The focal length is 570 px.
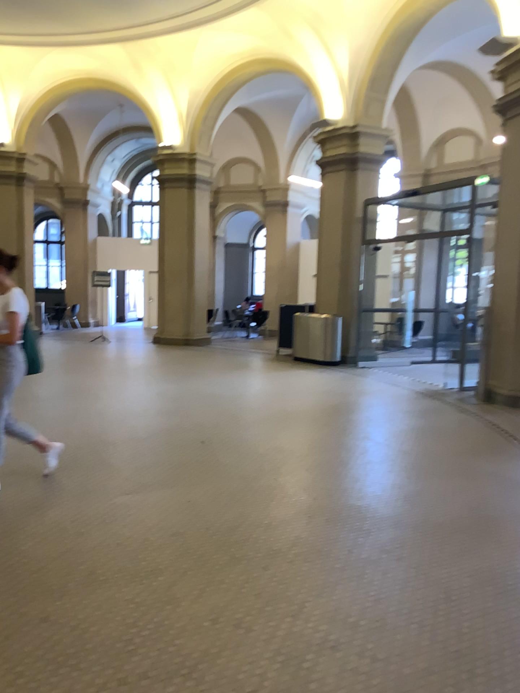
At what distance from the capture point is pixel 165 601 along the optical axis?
109 inches

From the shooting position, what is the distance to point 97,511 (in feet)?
12.5

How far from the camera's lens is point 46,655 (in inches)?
92.8

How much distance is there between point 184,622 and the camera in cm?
261

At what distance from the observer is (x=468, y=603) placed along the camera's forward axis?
2848 millimetres

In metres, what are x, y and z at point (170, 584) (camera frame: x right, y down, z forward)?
(-0.45, 1.26, 2.93)

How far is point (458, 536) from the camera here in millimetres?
3635

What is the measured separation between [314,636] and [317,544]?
0.90m

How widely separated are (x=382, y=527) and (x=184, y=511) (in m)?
1.31

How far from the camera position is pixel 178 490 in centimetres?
423

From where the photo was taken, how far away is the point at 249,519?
3748 millimetres

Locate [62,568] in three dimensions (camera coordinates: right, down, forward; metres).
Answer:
(-1.05, 1.23, 3.06)

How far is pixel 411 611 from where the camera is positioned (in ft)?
9.05

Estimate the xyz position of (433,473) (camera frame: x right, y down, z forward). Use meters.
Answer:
(1.45, 1.13, 4.77)
